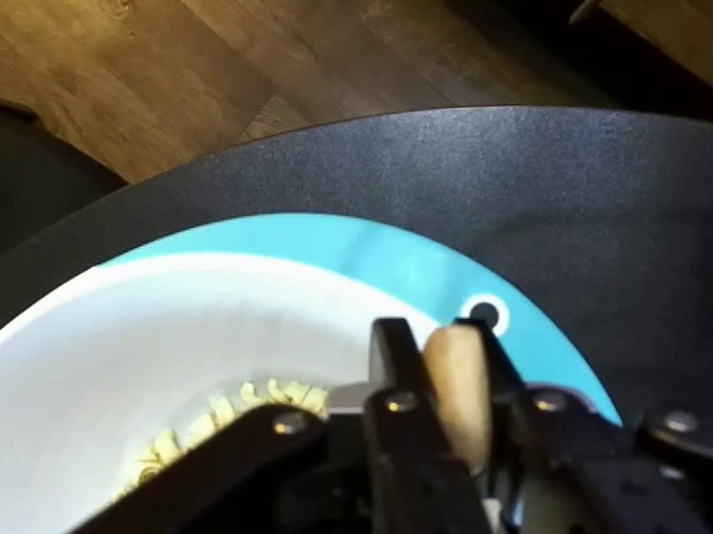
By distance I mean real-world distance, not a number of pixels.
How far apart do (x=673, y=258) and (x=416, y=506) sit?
0.353 metres

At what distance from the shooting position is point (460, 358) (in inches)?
5.81

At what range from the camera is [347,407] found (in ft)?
0.448

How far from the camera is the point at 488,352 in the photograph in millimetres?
153

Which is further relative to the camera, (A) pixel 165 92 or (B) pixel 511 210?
(A) pixel 165 92

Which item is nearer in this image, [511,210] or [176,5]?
[511,210]

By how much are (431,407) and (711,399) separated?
32.6 centimetres

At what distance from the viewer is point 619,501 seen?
97mm

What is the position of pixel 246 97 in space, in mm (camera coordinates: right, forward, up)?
(-168, 1204, 258)

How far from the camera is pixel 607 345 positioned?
41.4 centimetres

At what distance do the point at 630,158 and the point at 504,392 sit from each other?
12.01 inches

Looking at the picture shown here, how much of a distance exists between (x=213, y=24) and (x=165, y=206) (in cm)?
85.4

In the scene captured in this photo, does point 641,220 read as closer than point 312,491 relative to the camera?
No

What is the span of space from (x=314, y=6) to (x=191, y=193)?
832mm

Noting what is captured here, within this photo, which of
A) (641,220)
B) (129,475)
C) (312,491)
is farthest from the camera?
(641,220)

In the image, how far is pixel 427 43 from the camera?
116.4 cm

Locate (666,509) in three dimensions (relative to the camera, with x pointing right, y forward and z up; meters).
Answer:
(0.037, 0.096, -0.029)

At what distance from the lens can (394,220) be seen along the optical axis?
428 mm

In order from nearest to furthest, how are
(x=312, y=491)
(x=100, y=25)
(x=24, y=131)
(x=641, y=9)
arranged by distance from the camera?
(x=312, y=491)
(x=24, y=131)
(x=641, y=9)
(x=100, y=25)

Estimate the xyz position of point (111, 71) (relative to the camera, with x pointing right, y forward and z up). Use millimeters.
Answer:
(-388, 1233, 309)

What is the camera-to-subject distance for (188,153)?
121.7 cm

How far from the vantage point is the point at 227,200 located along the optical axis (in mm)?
434
